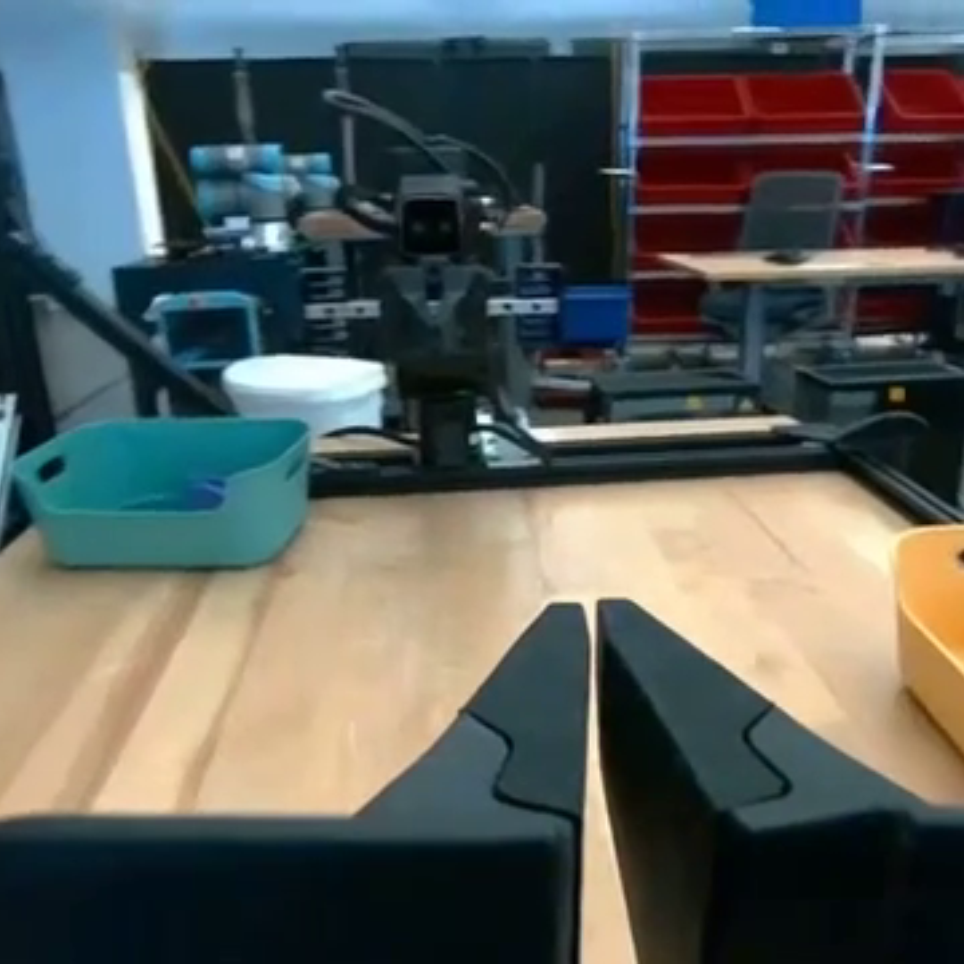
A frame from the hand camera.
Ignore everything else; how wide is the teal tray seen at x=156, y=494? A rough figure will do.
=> About 20 cm, judging by the image.
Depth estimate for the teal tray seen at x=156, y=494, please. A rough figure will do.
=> The depth is 73 cm.
